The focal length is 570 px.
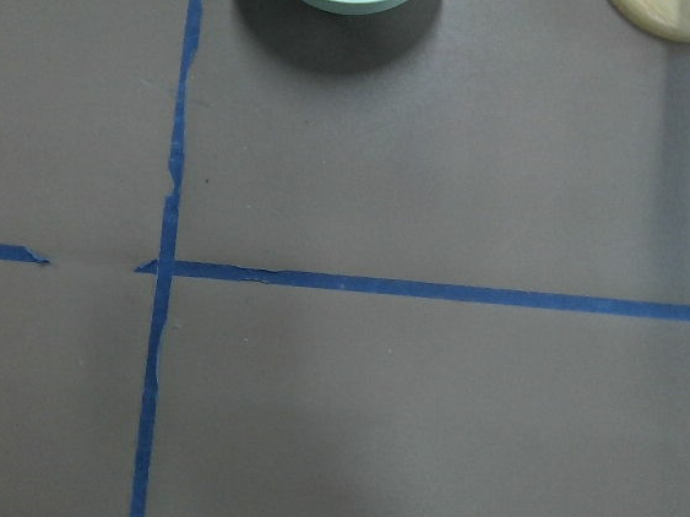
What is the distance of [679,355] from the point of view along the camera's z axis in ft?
1.199

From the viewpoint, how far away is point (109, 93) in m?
0.362

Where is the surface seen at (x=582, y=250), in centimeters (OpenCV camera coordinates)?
(15.2, -0.5, 36.6)

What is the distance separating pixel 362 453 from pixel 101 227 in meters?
0.220

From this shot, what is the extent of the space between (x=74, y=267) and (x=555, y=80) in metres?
0.332

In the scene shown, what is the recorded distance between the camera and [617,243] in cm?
36.6

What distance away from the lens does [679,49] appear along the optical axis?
0.371m

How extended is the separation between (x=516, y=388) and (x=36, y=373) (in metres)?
0.305

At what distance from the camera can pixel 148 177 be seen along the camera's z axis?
14.21 inches

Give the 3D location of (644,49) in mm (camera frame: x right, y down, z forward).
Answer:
(195, -136, 370)

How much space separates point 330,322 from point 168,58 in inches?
7.86

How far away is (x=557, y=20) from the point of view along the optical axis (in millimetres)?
369

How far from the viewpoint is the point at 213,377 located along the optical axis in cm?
35.9

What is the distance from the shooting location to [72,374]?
35.7 cm

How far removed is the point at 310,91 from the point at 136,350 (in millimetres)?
200

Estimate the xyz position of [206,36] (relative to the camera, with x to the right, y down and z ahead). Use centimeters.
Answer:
(-8.9, -14.4, 36.4)

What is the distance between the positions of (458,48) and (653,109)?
0.132 meters

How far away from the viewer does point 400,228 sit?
0.364m
